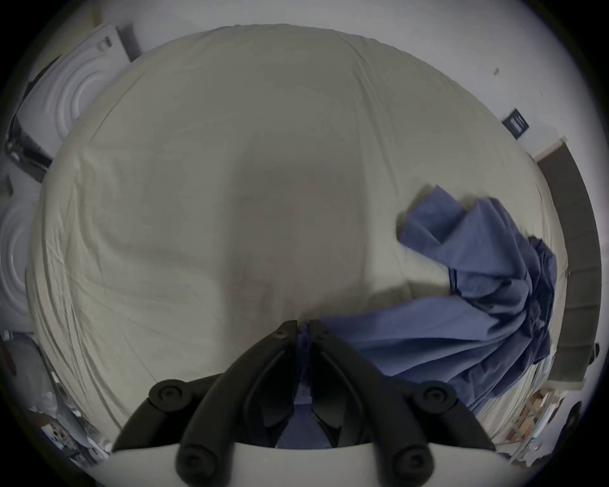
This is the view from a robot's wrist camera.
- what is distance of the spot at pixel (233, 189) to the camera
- Estimated at 134 millimetres.
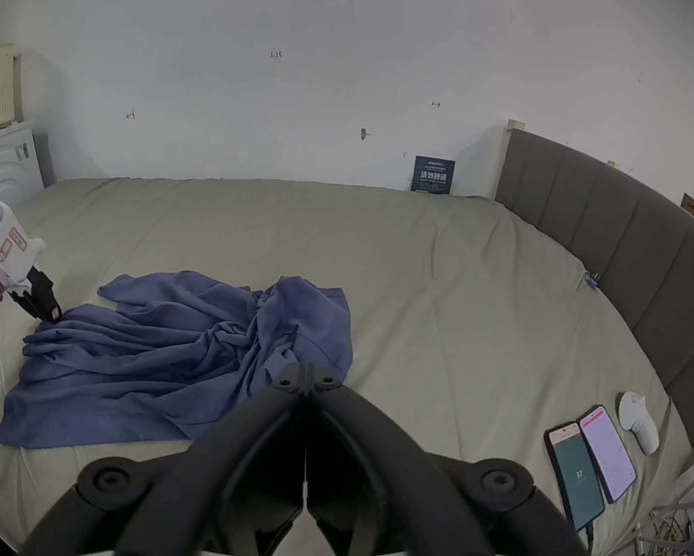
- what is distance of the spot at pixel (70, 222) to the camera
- Estimated at 540 millimetres.
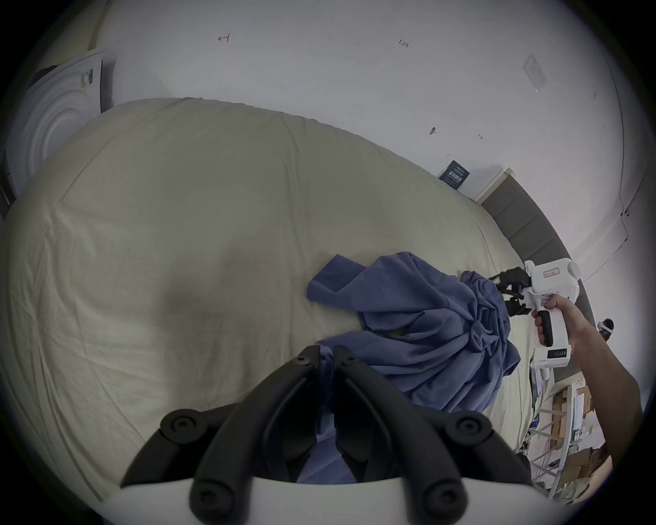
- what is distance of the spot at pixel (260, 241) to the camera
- Estimated at 221 millimetres.
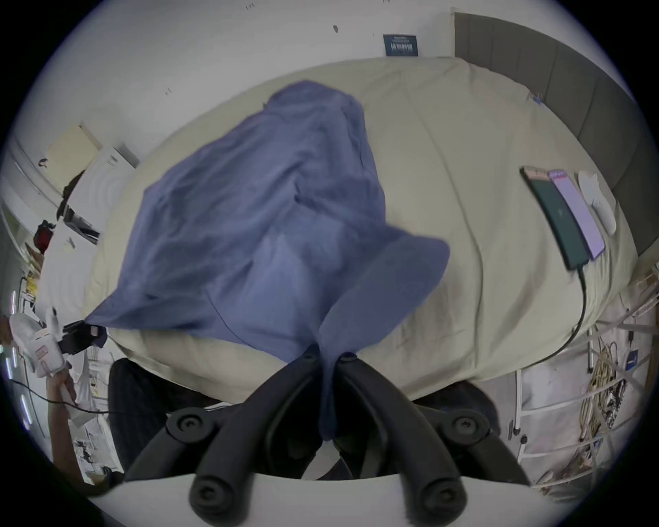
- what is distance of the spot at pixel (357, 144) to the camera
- Estimated at 233 millimetres.
